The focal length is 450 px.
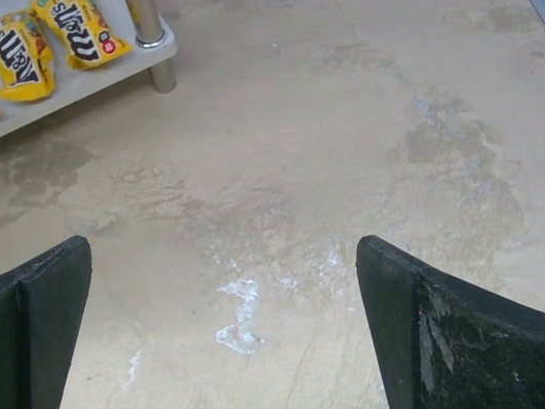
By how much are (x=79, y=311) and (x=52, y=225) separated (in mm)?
299

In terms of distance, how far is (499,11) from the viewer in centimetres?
51.5

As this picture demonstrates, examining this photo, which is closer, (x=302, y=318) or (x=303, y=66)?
(x=302, y=318)

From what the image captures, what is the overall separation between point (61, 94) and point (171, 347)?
239 mm

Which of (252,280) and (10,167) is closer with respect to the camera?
(252,280)

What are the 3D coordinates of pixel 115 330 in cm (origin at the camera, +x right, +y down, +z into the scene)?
(-12.6, 10.1, 35.0)

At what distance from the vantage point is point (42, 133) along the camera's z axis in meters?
0.45

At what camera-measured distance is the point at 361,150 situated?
430mm

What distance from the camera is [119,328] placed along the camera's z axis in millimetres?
352

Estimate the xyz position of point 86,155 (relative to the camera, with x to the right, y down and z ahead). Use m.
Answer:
(-0.185, -0.049, 0.433)

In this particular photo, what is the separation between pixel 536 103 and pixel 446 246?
18.5 centimetres

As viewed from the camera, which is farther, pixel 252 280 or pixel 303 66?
pixel 303 66

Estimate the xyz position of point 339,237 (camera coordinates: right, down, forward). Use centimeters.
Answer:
(5.6, 2.7, 38.8)

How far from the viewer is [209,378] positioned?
13.16 inches

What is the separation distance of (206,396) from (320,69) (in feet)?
1.10

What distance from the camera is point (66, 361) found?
122 millimetres

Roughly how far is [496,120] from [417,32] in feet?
0.44

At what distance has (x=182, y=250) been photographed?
15.09 inches

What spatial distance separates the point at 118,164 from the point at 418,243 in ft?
0.92

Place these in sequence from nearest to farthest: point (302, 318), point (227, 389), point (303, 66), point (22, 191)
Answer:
point (227, 389), point (302, 318), point (22, 191), point (303, 66)

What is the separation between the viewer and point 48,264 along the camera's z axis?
0.11m

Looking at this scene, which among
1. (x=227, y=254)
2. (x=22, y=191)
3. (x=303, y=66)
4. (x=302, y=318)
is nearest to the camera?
(x=302, y=318)

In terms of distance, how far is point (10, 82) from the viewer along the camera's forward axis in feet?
1.25
